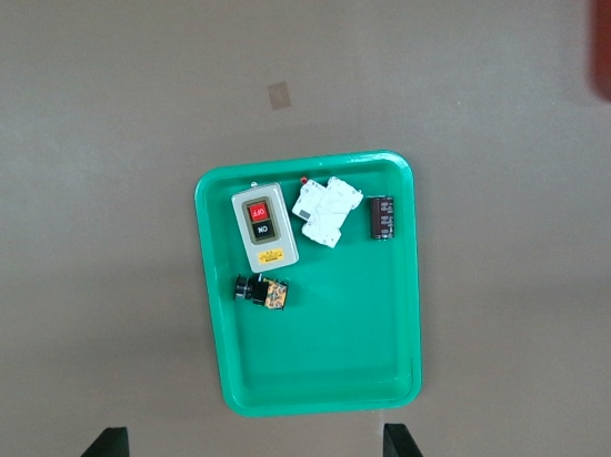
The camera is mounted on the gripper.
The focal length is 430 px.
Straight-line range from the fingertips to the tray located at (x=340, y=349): 0.430 metres.
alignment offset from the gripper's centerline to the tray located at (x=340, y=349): Right 0.084 metres and down 0.081 metres.
